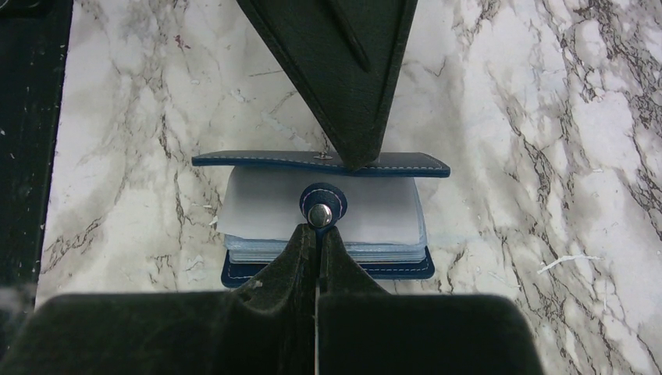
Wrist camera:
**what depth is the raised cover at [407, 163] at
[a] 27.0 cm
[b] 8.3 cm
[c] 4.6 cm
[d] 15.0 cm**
d

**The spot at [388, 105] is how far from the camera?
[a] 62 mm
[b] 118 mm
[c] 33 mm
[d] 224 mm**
b

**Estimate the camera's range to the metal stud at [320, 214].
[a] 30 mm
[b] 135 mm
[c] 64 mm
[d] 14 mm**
b

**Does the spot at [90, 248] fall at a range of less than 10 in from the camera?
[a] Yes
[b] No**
a

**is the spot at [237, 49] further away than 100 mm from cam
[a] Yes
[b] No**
a

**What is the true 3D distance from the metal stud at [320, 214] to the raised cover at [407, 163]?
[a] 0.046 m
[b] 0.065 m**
a

